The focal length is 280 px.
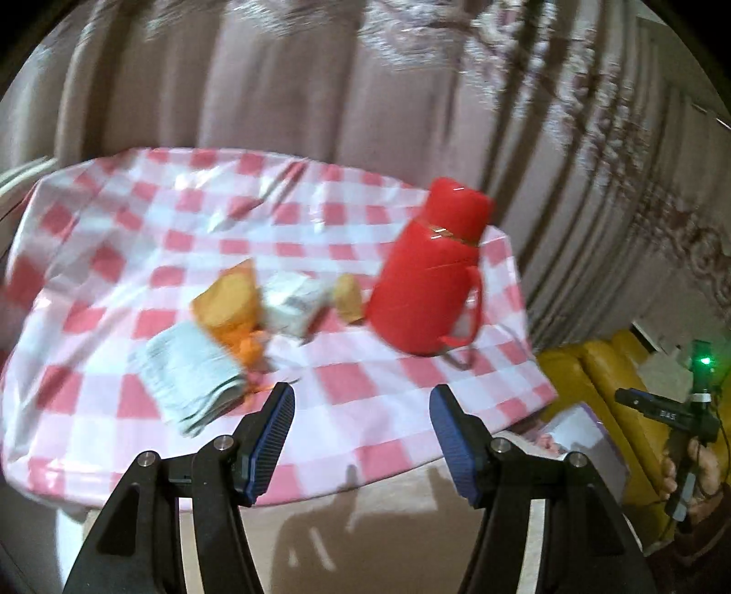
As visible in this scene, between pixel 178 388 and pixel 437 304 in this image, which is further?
pixel 437 304

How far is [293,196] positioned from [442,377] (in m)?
0.49

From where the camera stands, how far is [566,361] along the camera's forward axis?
695 mm

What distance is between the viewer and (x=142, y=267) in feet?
1.13

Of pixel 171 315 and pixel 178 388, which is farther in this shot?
pixel 171 315

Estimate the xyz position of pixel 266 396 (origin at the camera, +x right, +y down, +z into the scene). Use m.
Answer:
(-0.094, 0.081, 0.263)

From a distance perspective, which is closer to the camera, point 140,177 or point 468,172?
point 140,177

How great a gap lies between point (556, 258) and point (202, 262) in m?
1.19

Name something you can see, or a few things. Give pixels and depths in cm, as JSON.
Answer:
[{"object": "shiny checked tablecloth", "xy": [136, 228], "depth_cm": 35.9}]

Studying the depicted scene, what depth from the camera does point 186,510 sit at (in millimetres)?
147

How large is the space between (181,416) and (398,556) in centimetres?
22.2

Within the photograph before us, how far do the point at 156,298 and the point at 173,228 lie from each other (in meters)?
0.20

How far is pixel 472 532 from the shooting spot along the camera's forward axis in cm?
19.5

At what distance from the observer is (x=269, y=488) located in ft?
0.63

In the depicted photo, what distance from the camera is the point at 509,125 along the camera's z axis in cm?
51.6

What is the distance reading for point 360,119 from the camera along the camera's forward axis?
21.84 inches

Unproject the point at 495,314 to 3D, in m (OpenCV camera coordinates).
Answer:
(0.279, -0.002, 0.535)

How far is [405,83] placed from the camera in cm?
48.1
